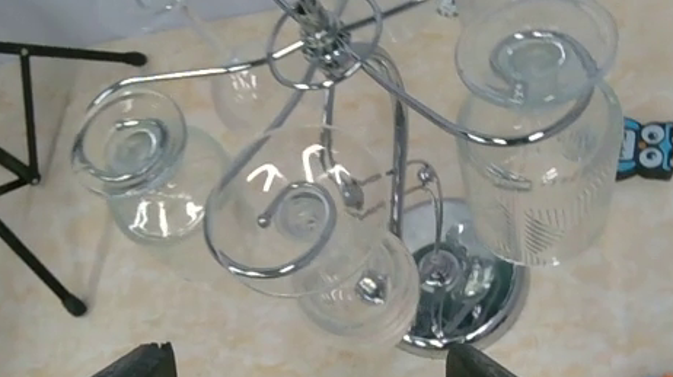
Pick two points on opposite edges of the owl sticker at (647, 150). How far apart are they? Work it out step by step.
Real span ≈ 4.8 cm
Endpoints: (645, 176), (650, 122)
Apparent span = √((650 - 645)² + (176 - 122)²) = 54 px
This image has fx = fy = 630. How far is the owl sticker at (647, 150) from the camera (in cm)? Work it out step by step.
Depth = focal length × real span / apparent span = 630 × 4.8 / 54 = 56.0 cm
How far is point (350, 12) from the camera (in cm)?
30.0
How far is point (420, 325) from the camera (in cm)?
54.2
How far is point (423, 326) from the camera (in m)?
0.54
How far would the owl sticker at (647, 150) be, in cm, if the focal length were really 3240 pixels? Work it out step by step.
Depth = focal length × real span / apparent span = 3240 × 4.8 / 54 = 288.0 cm
